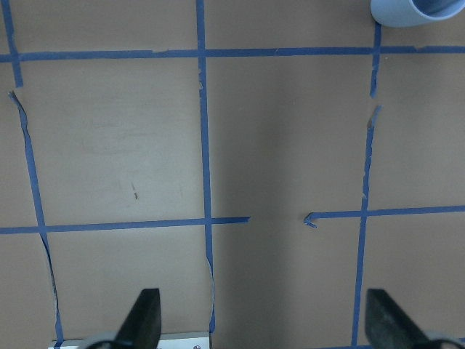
| Tool tip up/down in camera frame to the cup at pixel (404, 12) | Up |
| the cup at pixel (404, 12) left/right of gripper | Right |
| fingertip approach offset of the cup at pixel (404, 12) | 244 mm |
